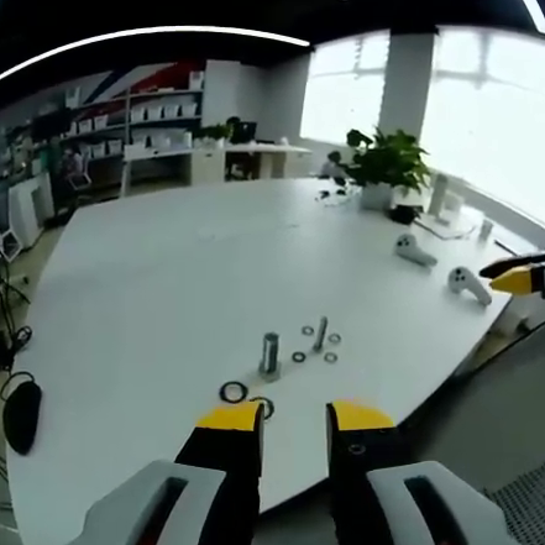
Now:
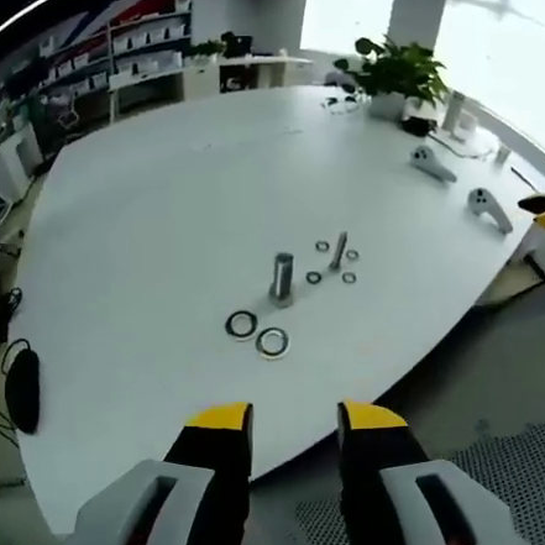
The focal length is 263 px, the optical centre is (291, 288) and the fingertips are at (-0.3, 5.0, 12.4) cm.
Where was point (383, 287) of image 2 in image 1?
[364, 365]
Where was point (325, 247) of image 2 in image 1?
[310, 331]
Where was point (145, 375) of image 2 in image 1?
[141, 425]
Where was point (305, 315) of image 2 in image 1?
[291, 388]
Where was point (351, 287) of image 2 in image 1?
[333, 365]
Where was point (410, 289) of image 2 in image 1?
[388, 366]
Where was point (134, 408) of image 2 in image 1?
[128, 450]
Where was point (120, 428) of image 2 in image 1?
[112, 464]
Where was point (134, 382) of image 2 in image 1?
[130, 429]
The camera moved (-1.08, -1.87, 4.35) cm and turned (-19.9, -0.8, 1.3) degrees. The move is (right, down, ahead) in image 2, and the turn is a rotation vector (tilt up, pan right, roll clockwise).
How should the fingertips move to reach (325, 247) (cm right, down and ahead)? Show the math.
In image 1: (310, 331)
Lens distortion: too large to triangulate
Depth by eye ≈ 35.8 cm
Right of the camera = (x − centre x) × depth ÷ focal length = (325 − 291) × 35.8 ÷ 263 = 4.6 cm
Down from the camera = (y − centre y) × depth ÷ focal length = (247 − 288) × 35.8 ÷ 263 = -5.6 cm
From the fingertips = (right, down, depth) − fingertips = (4.6, -5.6, 35.8) − (-0.3, 5.0, 12.4) = (4.9, -10.6, 23.4) cm
Between the fingers? no
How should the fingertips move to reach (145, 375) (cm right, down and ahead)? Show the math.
In image 1: (141, 425)
Lens distortion: too large to triangulate
Depth by eye ≈ 23.7 cm
Right of the camera ≈ -15.6 cm
Down from the camera ≈ 9.2 cm
From the fingertips = (right, down, depth) − fingertips = (-15.6, 9.2, 23.7) − (-0.3, 5.0, 12.4) = (-15.3, 4.2, 11.3) cm
Between the fingers? no
